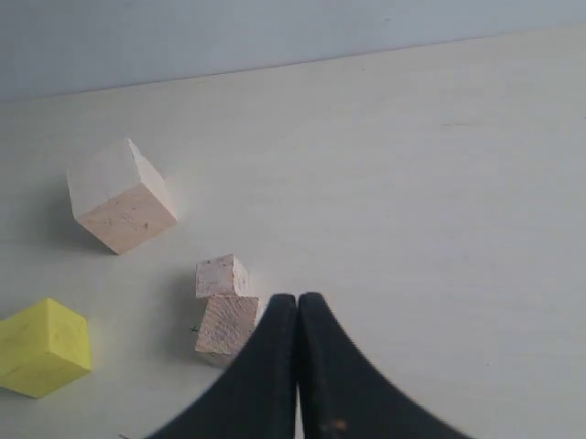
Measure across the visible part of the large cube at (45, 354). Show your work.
Physical size ≈ 9.5 cm
Opposite edges: (45, 298), (45, 394)
Size in the image = 394 - 298 = 96 px
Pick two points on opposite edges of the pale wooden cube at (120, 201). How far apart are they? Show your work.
Physical size ≈ 11.1 cm
Opposite edges: (94, 155), (143, 241)
Size in the image = sqrt((143 - 94)^2 + (241 - 155)^2) = 99 px
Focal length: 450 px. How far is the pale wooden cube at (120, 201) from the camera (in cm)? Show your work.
Depth = focal length * physical size / size in the image = 450 * 11.1 / 99 = 50.5 cm
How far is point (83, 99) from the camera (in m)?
0.74
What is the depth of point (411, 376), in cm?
36.0
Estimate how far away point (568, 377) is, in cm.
33.0
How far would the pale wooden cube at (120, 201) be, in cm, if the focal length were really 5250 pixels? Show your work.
Depth = focal length * physical size / size in the image = 5250 * 11.1 / 99 = 588.6 cm
